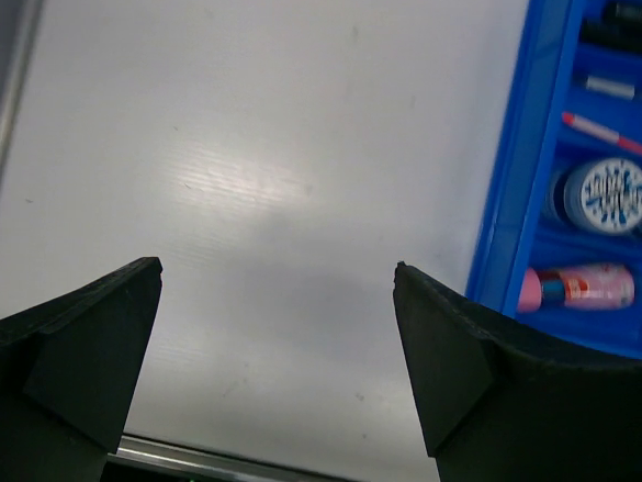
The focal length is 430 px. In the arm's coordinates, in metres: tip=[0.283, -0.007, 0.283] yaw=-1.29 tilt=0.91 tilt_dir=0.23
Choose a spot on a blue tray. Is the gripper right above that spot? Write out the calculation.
Blue tray: pixel (517, 241)
Spot straight below the gripper: (270, 245)
Error right in the image: about 0.200 m
Error up in the image: about 0.008 m
Image right, in the arm's axes = (cos(yaw), sin(yaw)) = (cos(-1.29), sin(-1.29)) = (0.277, -0.961)
Image up, in the arm's axes = (-sin(yaw), cos(yaw)) = (0.961, 0.277)
Move = error right * image right + error up * image up = 0.200 * (0.277, -0.961) + 0.008 * (0.961, 0.277) = (0.063, -0.190) m
Target = tip + move = (0.283, -0.007) + (0.063, -0.190) = (0.346, -0.197) m
Distance to move = sqrt(0.063^2 + (-0.190)^2) = 0.200 m
Lined up (within 0.02 m)? 0.200 >= 0.02, so no
